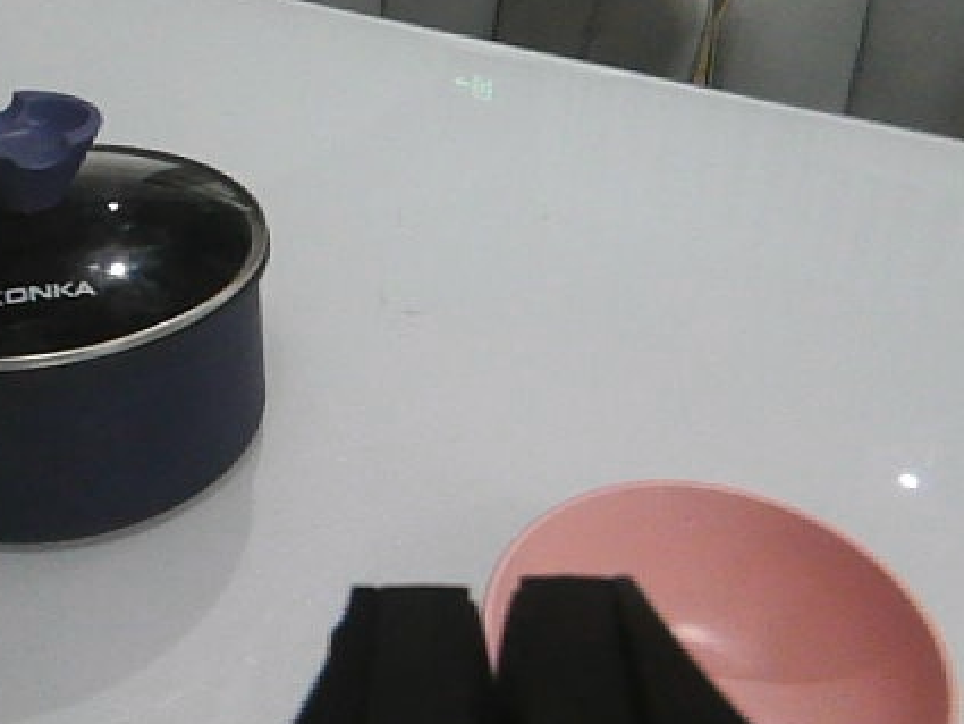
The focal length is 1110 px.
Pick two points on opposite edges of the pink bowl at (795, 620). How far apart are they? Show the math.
Actual size ≈ 13.2 cm
Edges: (527, 530), (954, 721)
Size in pixels = √((954 - 527)² + (721 - 530)²) = 468 px
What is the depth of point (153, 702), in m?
0.36
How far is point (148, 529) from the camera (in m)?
0.43
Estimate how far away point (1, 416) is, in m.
0.37
